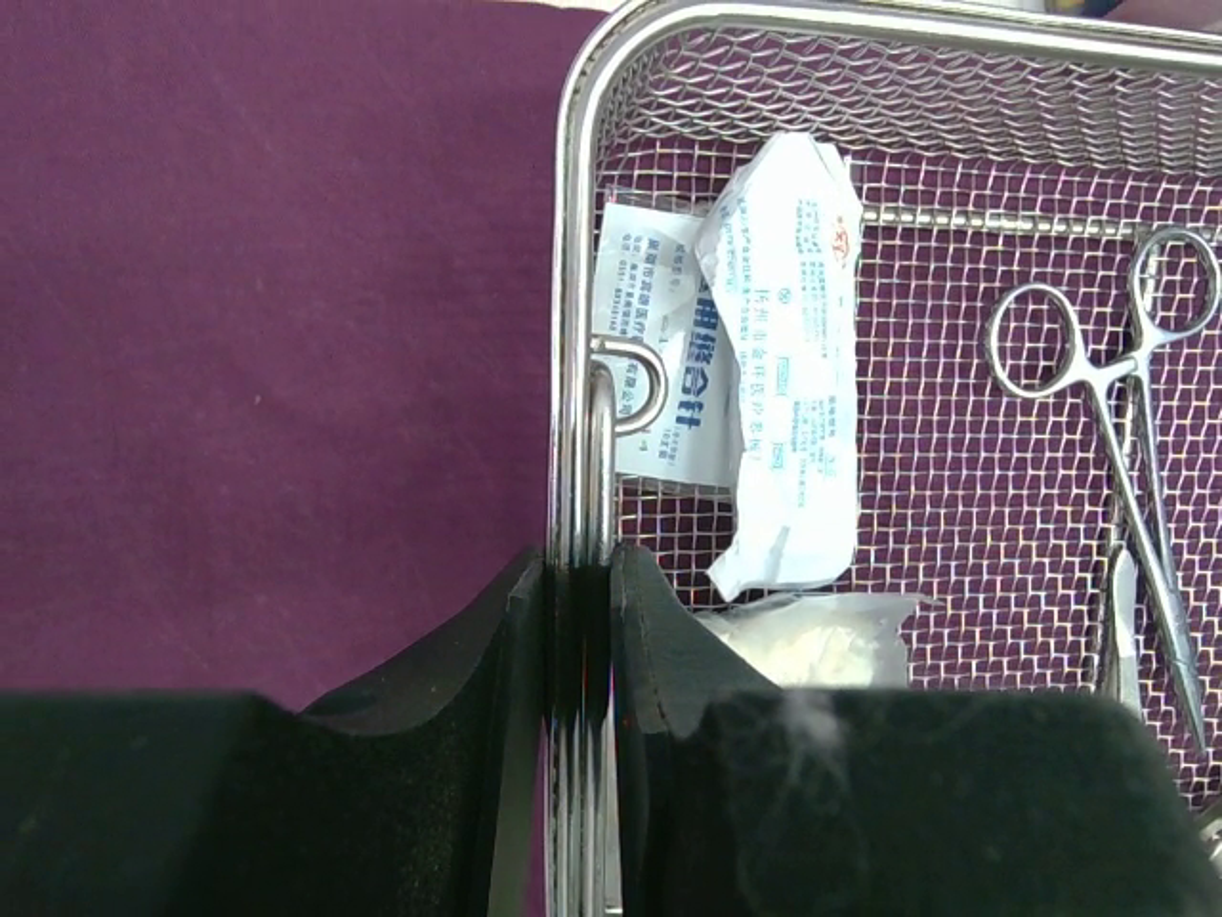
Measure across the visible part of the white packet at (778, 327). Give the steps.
Actual size ~ 10.9 cm
Opposite edges: (778, 136), (778, 585)
Apparent size = 585 - 136 = 449 px
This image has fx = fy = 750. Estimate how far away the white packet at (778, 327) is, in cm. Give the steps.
Distance from the camera = focal length * actual size / apparent size = 750 * 10.9 / 449 = 18.2 cm
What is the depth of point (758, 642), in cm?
18.0
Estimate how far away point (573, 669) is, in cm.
13.1
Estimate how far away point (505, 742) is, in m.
0.08
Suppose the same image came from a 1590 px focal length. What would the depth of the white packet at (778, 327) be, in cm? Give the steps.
Distance from the camera = focal length * actual size / apparent size = 1590 * 10.9 / 449 = 38.6 cm
